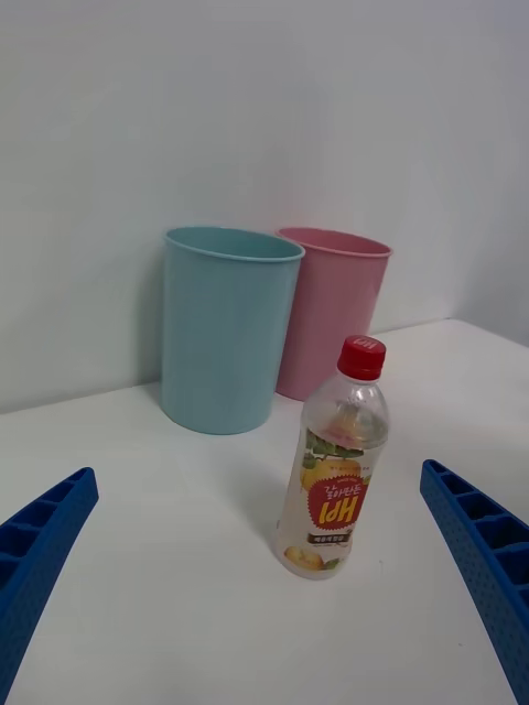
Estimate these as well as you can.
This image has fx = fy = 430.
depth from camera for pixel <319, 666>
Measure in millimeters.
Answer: Looks like 305 mm.
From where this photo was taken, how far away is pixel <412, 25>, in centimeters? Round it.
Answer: Approximately 63 cm.
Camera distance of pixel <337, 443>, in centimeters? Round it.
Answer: 31 cm or so.
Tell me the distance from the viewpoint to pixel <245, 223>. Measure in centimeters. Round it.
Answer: The depth is 61 cm.
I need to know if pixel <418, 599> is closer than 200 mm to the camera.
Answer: no
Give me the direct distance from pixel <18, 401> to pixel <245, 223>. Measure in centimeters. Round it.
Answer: About 37 cm.
